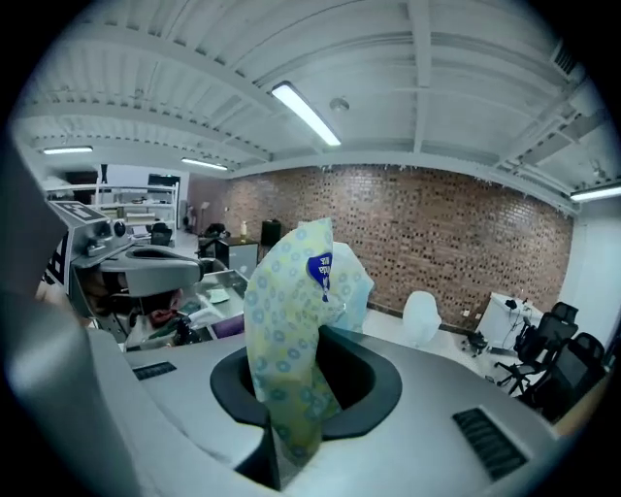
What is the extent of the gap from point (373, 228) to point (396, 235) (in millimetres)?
524

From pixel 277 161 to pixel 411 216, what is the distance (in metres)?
4.12

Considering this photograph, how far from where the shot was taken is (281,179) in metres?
4.29

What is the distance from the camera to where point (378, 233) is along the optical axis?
9.887 ft

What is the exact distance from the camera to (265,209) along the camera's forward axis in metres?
4.85

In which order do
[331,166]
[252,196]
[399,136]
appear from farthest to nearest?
1. [252,196]
2. [331,166]
3. [399,136]

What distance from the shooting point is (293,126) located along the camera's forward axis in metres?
2.47

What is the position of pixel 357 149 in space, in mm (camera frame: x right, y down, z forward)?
(1260, -2433, 3035)

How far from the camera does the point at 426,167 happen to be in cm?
224.2

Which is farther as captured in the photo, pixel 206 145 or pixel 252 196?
pixel 252 196

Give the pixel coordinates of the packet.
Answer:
[290,311]

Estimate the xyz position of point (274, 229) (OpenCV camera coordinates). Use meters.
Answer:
(-0.868, -0.572, 3.958)

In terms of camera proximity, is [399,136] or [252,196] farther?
[252,196]

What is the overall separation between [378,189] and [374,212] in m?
0.51

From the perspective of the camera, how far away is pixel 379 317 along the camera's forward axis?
2.93 m

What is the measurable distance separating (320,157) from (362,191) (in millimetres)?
1484

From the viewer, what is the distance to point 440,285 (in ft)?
7.82

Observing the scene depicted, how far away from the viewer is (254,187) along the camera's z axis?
5052mm
